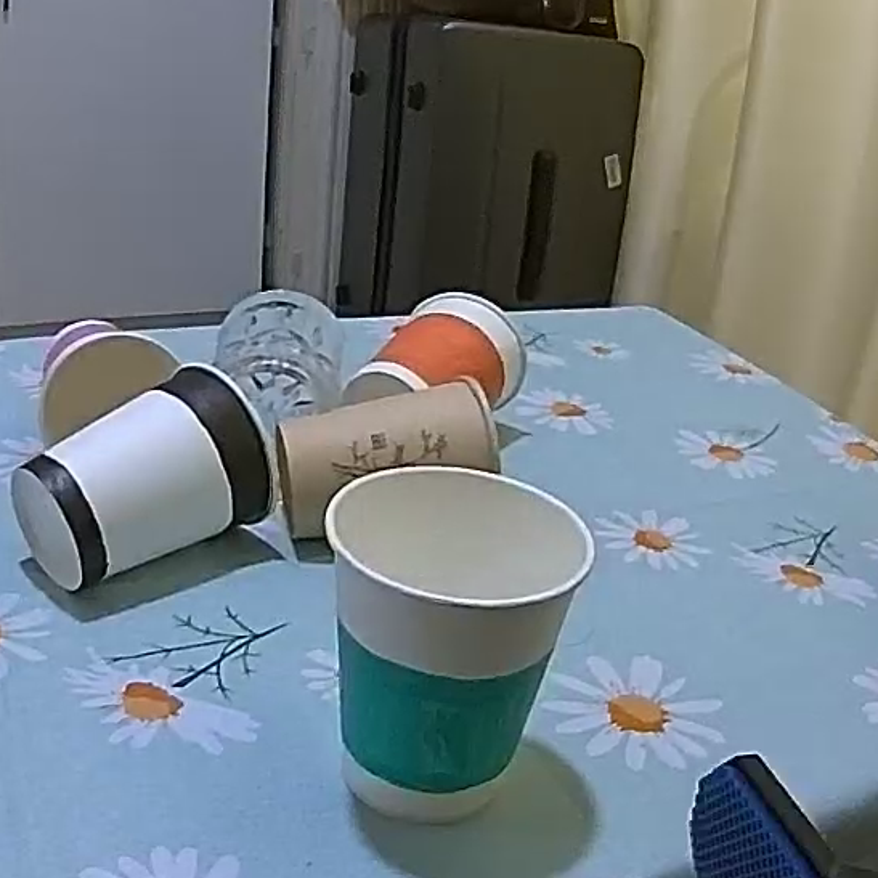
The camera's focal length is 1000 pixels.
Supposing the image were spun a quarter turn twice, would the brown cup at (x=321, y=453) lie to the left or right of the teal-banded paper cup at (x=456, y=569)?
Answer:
Right.
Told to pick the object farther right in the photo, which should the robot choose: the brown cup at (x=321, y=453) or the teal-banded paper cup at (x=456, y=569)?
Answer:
The teal-banded paper cup.
